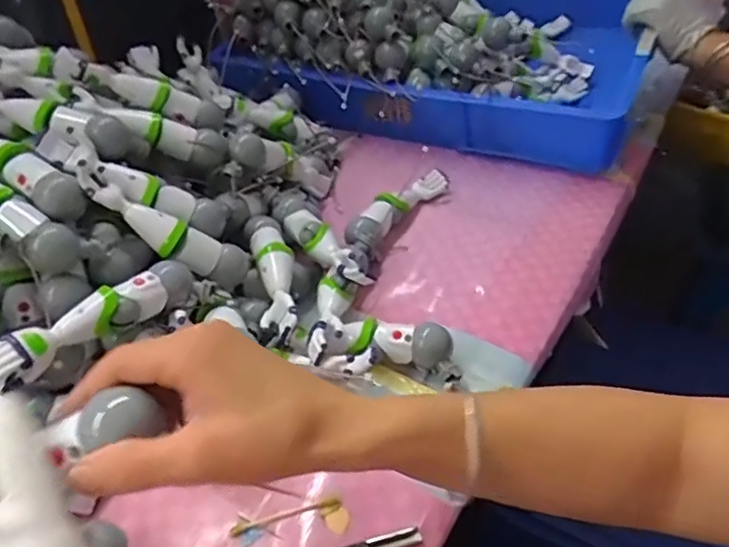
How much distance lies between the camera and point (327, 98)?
78.9 cm

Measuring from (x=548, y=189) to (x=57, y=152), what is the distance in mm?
486

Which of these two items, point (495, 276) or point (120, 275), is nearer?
point (120, 275)

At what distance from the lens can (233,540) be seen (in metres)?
0.400

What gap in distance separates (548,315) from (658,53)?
418 mm

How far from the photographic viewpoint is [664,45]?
742mm

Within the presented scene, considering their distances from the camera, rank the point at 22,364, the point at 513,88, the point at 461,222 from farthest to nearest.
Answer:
the point at 513,88
the point at 461,222
the point at 22,364

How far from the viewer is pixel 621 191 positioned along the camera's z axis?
676 mm

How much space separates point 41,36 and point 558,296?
625 mm

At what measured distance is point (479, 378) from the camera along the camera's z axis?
0.493 m

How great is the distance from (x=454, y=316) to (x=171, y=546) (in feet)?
0.945

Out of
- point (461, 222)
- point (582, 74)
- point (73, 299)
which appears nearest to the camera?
point (73, 299)

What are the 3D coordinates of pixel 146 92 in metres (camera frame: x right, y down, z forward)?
(-0.198, -0.164, 0.566)

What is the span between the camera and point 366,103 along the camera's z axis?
0.761 metres

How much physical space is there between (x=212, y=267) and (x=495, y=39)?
17.97 inches

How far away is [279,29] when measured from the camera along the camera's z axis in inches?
31.65

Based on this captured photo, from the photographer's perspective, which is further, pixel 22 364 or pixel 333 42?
pixel 333 42

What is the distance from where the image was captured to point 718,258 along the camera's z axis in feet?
2.976

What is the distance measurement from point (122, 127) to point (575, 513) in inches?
17.39

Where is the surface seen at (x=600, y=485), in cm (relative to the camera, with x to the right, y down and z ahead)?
(12.7, 11.5, 33.3)

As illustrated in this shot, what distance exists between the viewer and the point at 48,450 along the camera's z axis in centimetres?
26.5

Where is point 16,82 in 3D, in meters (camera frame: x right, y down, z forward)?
(-0.297, -0.163, 0.533)

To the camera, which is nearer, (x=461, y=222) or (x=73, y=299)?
(x=73, y=299)
